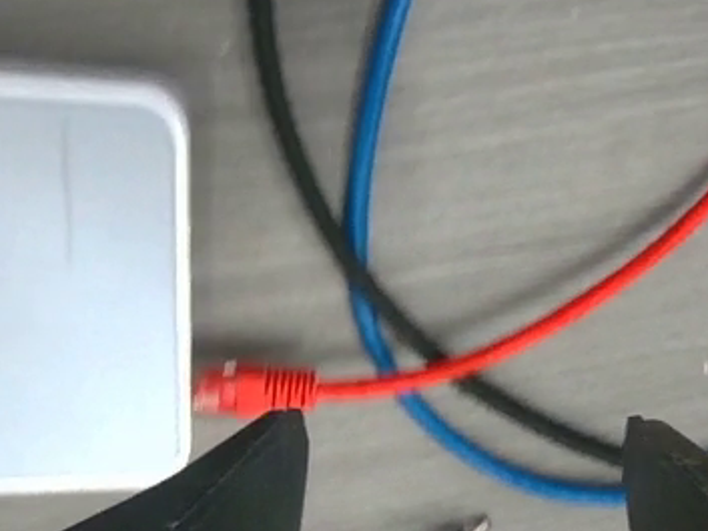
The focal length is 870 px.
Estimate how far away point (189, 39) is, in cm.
21.0
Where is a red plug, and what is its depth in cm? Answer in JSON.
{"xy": [237, 391], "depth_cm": 23.2}
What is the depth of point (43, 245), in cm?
19.7
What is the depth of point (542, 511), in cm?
30.3
